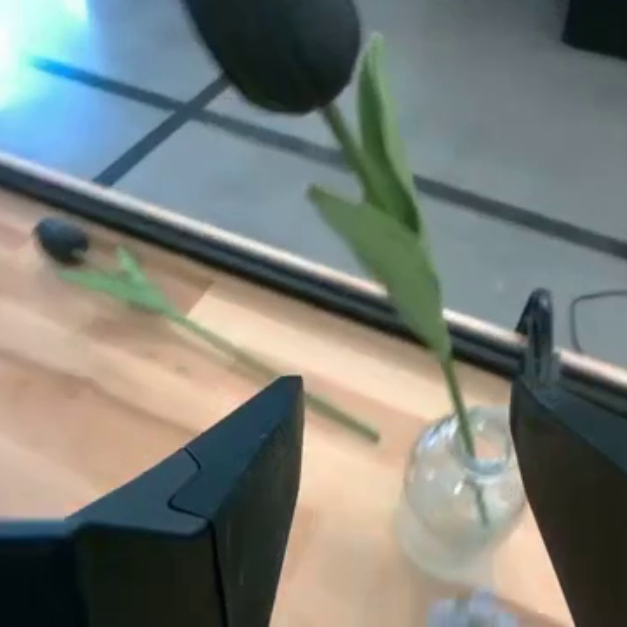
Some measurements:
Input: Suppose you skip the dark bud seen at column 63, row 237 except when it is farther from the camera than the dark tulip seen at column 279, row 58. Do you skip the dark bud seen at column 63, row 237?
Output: No
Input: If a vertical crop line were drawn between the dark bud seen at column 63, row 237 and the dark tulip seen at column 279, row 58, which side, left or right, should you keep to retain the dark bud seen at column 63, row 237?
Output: Left
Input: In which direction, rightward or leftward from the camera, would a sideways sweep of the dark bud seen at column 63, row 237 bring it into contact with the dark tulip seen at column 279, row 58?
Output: Rightward
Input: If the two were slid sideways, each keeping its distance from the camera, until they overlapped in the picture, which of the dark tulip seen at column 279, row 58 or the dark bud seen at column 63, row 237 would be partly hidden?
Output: The dark bud
